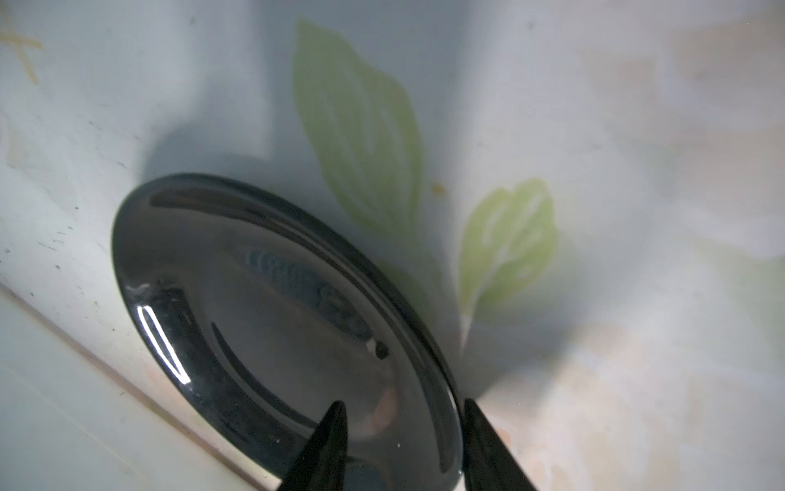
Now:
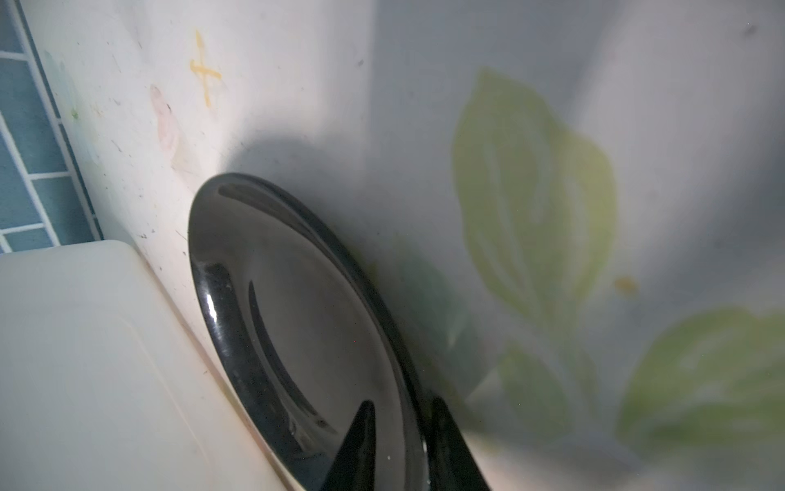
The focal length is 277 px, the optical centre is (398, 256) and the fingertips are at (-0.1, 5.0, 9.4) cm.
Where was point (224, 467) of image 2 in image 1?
[165, 478]
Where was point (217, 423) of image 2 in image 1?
[149, 440]
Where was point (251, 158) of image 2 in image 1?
[107, 138]
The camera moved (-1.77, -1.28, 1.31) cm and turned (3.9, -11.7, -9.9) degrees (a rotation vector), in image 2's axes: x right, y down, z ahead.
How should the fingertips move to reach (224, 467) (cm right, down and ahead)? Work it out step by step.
Same point in image 1: (165, 478)
Lens distortion: small
Without the rotation = (165, 478) rotated by (-3.9, 11.7, 9.9) degrees = (209, 439)
Disparity in y = 439 − 467 = -28 px
Pixels from centre = 439 − 256 = 183 px
Depth = (focal length × move down − pixels from centre × move ahead) ÷ disparity = (277 × (-1.28) − 183 × 1.31) ÷ (-28) = (-354.56 − 239.73) ÷ (-28) = -594.29 ÷ (-28) = 21.2 cm
Right of the camera ≈ -13.5 cm
Down from the camera ≈ 15.2 cm
Offset = (right, down, depth) − fingertips = (-13.5, 15.2, 21.2) − (-0.1, 5.0, 9.4) = (-13.4, 10.2, 11.8) cm
Between the fingers? no
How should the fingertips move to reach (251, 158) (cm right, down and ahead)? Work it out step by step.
Same point in image 1: (107, 138)
Lens distortion: small
Without the rotation = (107, 138) rotated by (-3.9, 11.7, 9.9) degrees = (229, 141)
Disparity in x = 229 − 251 = -22 px
Pixels from centre = 229 − 398 = -169 px
Depth = (focal length × move right − pixels from centre × move ahead) ÷ disparity = (277 × (-1.77) − (-169) × 1.31) ÷ (-22) = (-490.29 − (-221.39)) ÷ (-22) = -268.9 ÷ (-22) = 12.2 cm
Right of the camera ≈ -6.5 cm
Down from the camera ≈ -4.1 cm
Offset = (right, down, depth) − fingertips = (-6.5, -4.1, 12.2) − (-0.1, 5.0, 9.4) = (-6.4, -9.1, 2.8) cm
Between the fingers? no
